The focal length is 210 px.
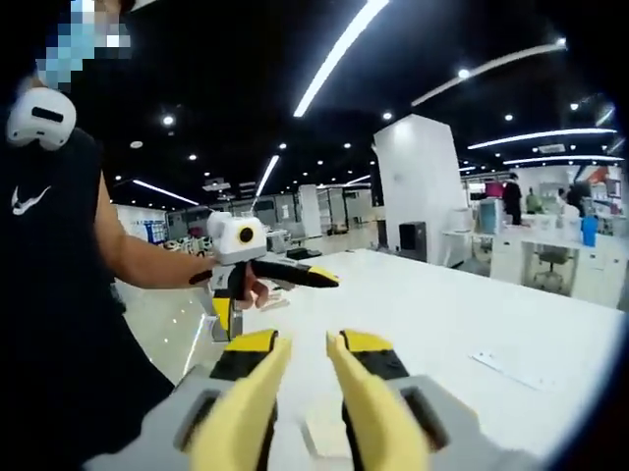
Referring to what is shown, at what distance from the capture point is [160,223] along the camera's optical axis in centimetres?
510.3

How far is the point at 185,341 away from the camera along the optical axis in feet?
6.310

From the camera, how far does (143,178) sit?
3.574 meters

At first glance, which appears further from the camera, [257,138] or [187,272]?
[257,138]

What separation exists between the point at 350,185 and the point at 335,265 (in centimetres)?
429.4

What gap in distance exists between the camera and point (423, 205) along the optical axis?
2.660m

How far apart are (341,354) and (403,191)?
3388 millimetres

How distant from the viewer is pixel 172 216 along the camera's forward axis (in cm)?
522.1

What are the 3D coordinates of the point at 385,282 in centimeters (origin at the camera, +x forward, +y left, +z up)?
(108.7, -42.4, -23.0)

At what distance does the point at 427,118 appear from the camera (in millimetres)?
2530

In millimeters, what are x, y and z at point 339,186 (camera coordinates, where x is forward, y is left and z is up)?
(5524, -817, 1492)

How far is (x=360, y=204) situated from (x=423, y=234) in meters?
3.035

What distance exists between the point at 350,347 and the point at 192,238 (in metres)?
6.358

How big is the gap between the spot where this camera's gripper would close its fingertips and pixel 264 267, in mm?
206

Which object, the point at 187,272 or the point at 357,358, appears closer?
the point at 357,358

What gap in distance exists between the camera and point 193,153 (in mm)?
3285

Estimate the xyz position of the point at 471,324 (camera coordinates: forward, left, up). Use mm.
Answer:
(513, -561, -290)

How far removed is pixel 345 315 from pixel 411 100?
311.1cm

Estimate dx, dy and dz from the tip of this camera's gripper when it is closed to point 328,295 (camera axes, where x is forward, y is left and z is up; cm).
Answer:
(89.2, -8.4, -22.2)

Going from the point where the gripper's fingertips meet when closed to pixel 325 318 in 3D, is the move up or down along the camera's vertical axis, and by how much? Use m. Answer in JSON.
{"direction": "down", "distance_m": 0.258}

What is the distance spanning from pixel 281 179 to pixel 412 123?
12.451 ft

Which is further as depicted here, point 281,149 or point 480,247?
point 281,149

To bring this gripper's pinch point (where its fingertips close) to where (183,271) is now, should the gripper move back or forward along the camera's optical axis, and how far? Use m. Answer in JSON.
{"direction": "forward", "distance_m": 0.223}

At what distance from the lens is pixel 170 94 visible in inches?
62.63

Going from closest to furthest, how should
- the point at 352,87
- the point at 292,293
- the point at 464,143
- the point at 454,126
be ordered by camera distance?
the point at 292,293
the point at 352,87
the point at 454,126
the point at 464,143

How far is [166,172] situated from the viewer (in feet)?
12.170

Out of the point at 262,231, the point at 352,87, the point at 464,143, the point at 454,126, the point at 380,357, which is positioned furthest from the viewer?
the point at 464,143
